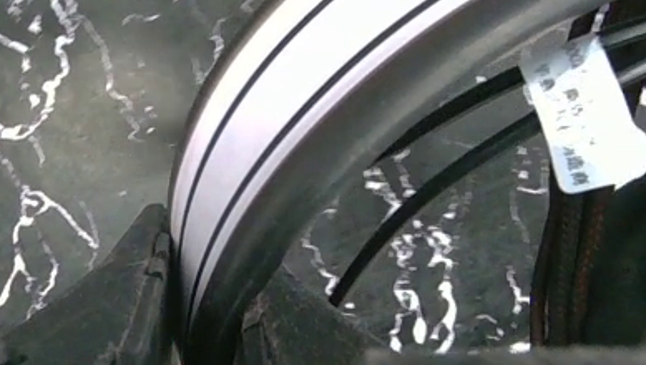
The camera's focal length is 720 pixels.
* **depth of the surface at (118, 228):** 0.301 meters
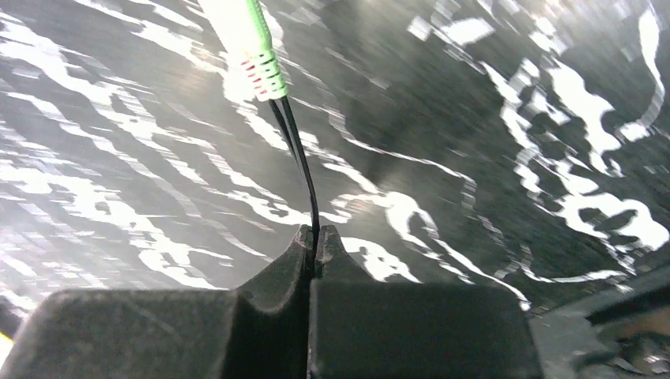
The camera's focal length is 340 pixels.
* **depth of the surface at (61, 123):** 0.217 meters
